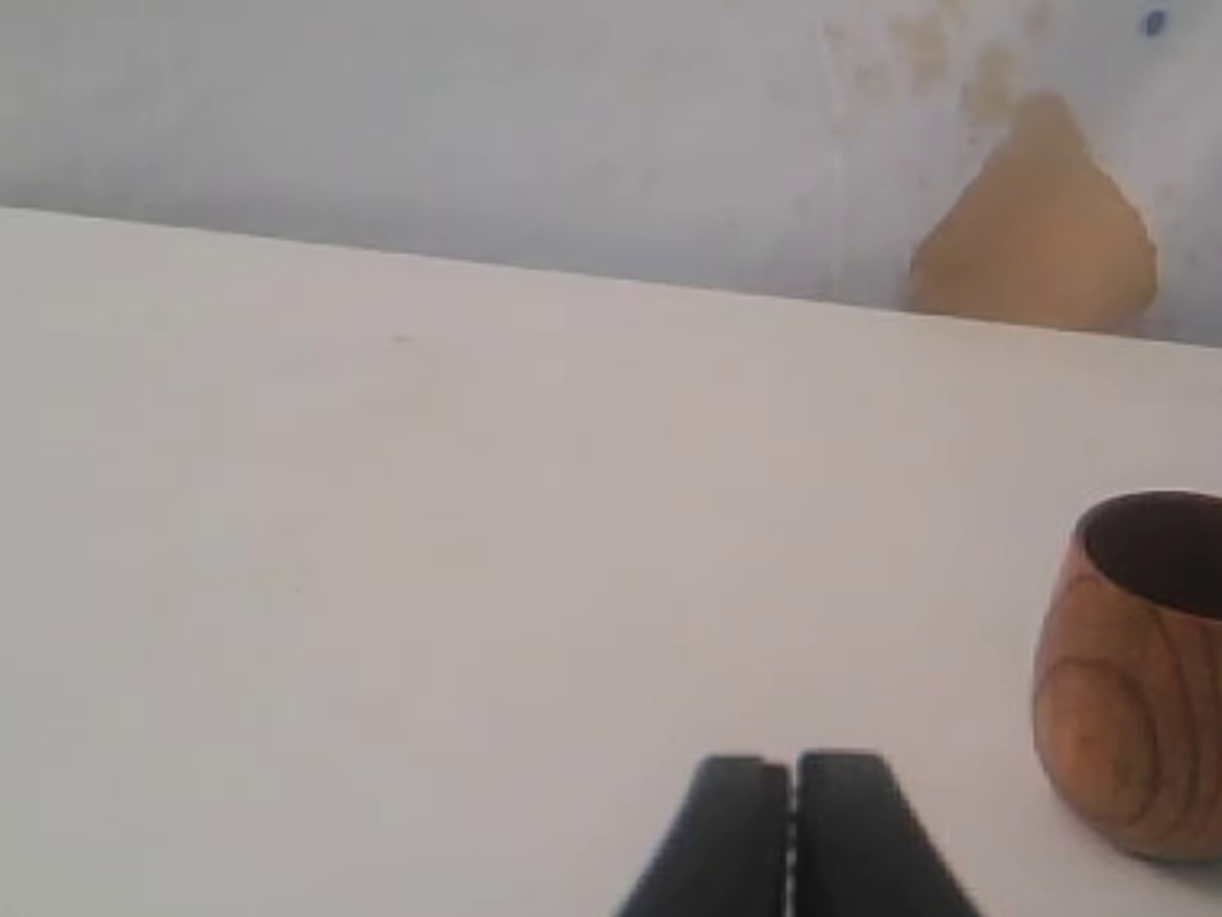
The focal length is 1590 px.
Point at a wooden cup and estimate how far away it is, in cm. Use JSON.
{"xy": [1194, 619], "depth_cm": 37.1}
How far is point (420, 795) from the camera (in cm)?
42.0
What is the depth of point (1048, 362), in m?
0.72
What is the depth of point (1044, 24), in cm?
70.8
